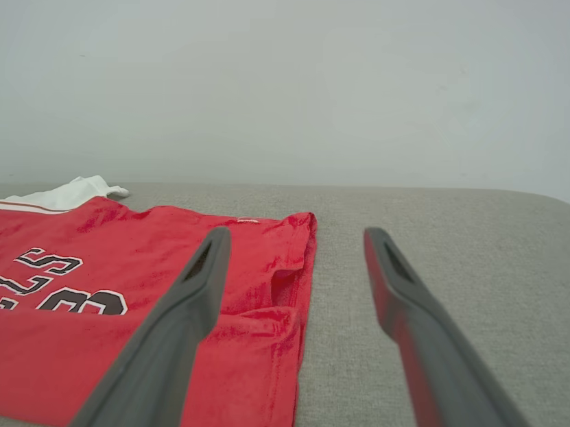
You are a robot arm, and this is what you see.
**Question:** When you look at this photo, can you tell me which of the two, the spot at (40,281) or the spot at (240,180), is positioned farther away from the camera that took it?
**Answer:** the spot at (240,180)

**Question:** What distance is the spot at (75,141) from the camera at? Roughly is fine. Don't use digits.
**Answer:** six hundred fifty-nine millimetres

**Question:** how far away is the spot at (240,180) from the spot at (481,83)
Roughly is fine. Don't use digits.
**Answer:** four hundred forty-one millimetres

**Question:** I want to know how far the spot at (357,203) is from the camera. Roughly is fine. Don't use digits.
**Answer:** four hundred twenty-five millimetres

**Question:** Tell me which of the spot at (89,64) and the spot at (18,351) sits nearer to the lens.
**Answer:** the spot at (18,351)

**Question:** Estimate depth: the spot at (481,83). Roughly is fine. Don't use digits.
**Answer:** five hundred sixteen millimetres

